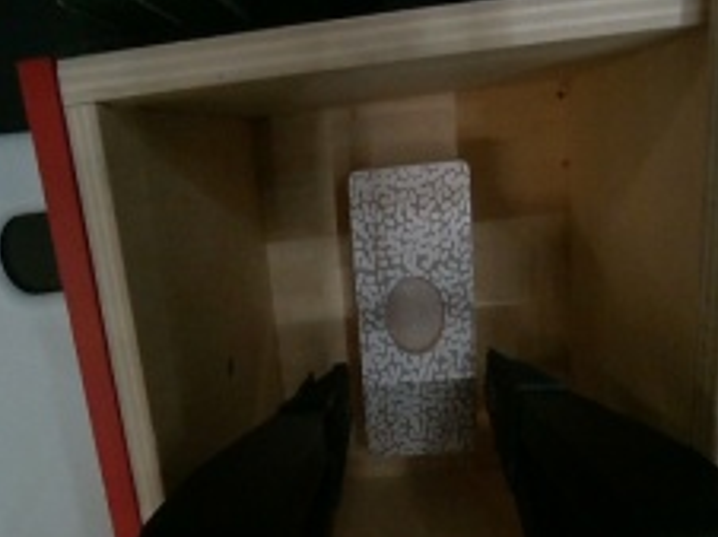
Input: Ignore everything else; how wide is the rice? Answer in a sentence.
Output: The estimated width of the rice is 0.034 meters.
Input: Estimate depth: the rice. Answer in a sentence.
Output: Looking through the camera, the rice is about 0.151 meters away.
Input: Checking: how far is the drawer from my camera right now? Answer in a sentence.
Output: Along the camera's viewing axis, the drawer is 0.115 meters out.
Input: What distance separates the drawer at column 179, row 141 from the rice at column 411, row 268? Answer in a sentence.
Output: The segment joining the drawer and the rice has a length of 0.068 meters.
